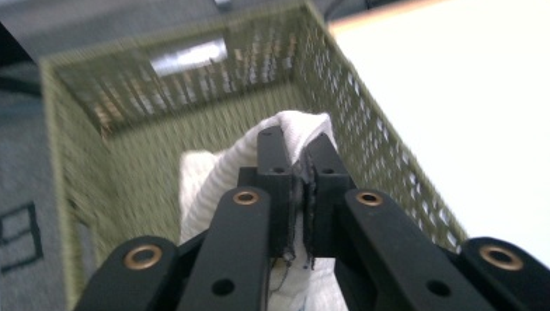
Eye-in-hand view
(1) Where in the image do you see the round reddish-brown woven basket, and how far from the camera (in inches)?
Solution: I can't see the round reddish-brown woven basket here.
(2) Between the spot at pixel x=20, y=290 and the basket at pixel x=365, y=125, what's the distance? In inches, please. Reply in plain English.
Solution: I'd say 47.2 inches.
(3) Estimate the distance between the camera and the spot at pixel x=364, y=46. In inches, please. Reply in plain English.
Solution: About 17.6 inches from the camera.
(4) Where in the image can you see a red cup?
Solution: I can't tell, because I don't see any red cup.
